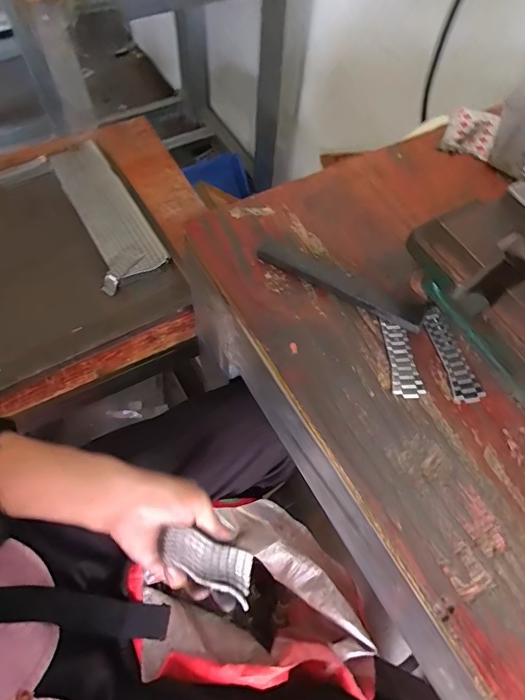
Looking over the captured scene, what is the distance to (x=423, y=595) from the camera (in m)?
0.274

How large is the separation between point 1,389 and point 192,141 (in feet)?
3.771

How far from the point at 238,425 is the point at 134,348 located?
0.215 m

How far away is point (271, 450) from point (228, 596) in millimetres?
176

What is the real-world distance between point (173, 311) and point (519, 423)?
435 millimetres

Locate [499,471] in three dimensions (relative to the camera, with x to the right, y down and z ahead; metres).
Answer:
(0.172, 0.088, 0.312)

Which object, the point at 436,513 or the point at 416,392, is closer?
the point at 436,513

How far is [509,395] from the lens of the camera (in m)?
0.339

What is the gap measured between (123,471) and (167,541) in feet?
0.227

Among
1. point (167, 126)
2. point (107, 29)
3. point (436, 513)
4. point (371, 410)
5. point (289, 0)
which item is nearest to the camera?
point (436, 513)

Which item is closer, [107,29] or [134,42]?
[107,29]

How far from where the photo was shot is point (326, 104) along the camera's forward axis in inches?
40.87

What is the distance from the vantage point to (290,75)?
96.0 centimetres

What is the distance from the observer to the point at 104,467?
1.144 ft

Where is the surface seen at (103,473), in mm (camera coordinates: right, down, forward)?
(-128, 99, 346)

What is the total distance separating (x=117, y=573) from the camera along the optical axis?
1.459 ft

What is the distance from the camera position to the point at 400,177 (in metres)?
0.454

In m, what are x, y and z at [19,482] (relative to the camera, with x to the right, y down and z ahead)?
(-0.188, 0.103, 0.333)

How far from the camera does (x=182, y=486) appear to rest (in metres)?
0.366

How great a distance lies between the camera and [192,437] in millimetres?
468

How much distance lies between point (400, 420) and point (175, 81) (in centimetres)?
191.3

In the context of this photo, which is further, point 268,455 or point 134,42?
point 134,42

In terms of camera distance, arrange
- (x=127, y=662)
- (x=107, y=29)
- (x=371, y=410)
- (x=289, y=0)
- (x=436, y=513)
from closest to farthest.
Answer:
(x=436, y=513) < (x=371, y=410) < (x=127, y=662) < (x=107, y=29) < (x=289, y=0)
